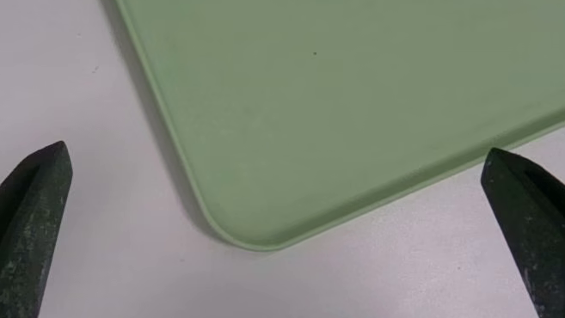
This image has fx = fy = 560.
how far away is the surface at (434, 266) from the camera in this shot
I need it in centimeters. 30.6 centimeters
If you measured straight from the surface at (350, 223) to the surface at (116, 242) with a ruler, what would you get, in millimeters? 122 millimeters
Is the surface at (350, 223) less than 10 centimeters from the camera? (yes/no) no
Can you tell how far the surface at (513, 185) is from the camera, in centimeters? 11.5 centimeters
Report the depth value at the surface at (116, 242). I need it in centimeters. 26.8 centimeters
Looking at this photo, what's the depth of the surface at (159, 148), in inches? 10.9 inches
